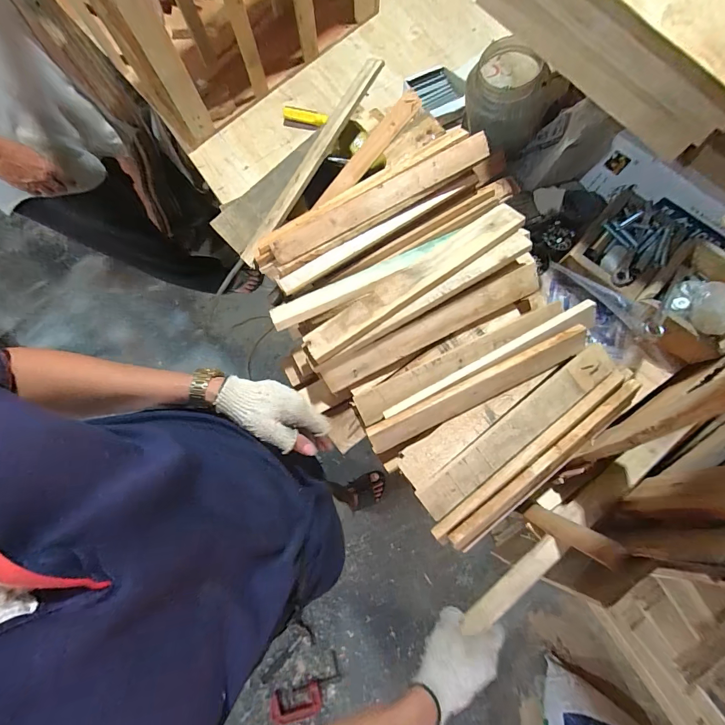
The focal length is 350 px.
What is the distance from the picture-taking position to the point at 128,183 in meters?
1.009

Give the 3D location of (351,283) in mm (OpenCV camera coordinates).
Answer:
(-18, -129, 570)

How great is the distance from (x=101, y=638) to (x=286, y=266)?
0.482 metres

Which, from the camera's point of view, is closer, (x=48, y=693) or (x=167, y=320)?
(x=48, y=693)

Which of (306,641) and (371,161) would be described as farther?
(306,641)

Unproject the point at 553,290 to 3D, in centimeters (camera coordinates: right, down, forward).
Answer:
(35.3, -13.2, 64.8)

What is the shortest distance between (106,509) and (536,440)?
1.687 ft

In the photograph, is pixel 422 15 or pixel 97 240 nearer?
pixel 422 15

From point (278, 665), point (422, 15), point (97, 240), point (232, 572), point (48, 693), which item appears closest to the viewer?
point (48, 693)

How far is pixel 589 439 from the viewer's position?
0.538 metres

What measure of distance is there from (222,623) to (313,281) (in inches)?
17.57

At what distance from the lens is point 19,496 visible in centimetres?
19.8

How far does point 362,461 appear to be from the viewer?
51.39 inches

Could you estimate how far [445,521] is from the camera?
0.500 m

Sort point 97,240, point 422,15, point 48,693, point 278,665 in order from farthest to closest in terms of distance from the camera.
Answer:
point 278,665 → point 97,240 → point 422,15 → point 48,693

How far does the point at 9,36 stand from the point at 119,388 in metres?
0.785

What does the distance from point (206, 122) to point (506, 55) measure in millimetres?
576

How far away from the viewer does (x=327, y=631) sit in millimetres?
1189

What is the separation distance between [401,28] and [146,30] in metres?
0.499

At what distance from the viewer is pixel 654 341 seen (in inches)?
23.18

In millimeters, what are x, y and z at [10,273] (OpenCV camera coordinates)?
(-1458, -371, 1453)

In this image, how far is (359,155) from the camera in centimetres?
55.5

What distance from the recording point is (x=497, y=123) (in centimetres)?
58.8
